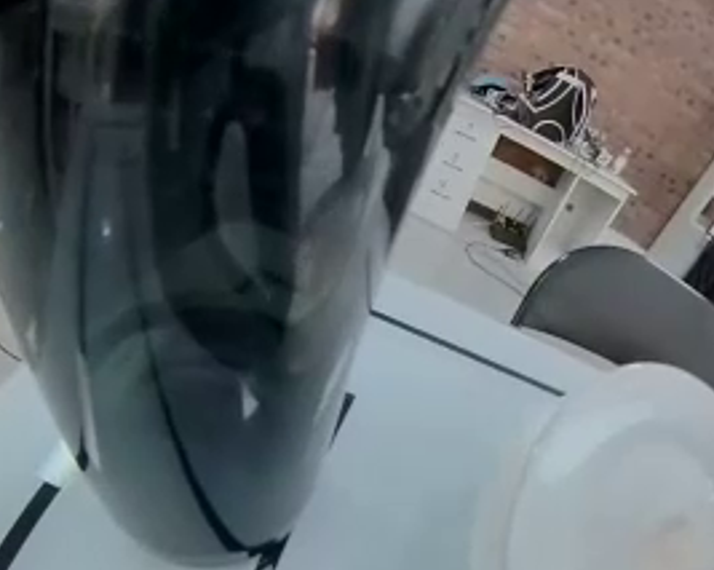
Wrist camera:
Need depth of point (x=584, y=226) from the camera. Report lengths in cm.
Close to 239.3 cm.
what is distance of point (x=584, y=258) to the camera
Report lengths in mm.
571 mm or so.
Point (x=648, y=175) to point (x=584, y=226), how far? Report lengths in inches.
Somewhere around 25.7 in.
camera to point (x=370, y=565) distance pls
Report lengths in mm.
It's 114 mm away.
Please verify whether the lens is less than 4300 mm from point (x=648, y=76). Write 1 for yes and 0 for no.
1
